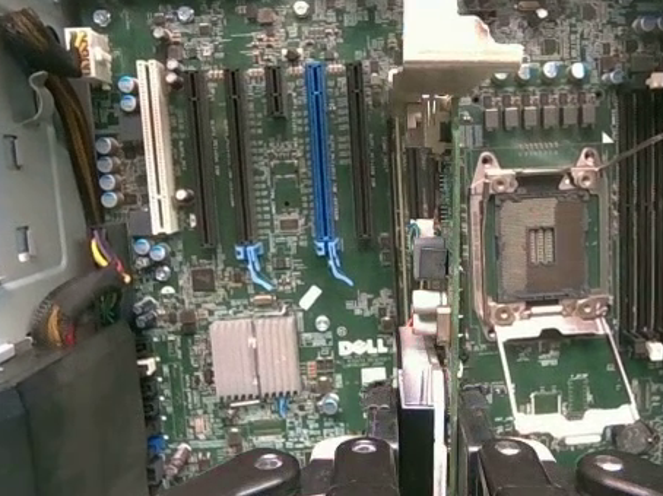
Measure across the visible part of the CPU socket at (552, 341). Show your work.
Physical span ~ 13.9 cm
Opposite edges: (529, 168), (566, 443)
Span in the image = sqrt((566 - 529)**2 + (443 - 168)**2) = 277 px
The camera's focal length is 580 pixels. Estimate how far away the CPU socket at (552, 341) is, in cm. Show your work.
Depth = focal length * physical span / span in the image = 580 * 13.9 / 277 = 29.1 cm
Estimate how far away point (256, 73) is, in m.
0.295
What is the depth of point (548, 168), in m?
0.308
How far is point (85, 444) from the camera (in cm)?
22.9
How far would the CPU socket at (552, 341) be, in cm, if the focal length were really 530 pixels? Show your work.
Depth = focal length * physical span / span in the image = 530 * 13.9 / 277 = 26.6 cm
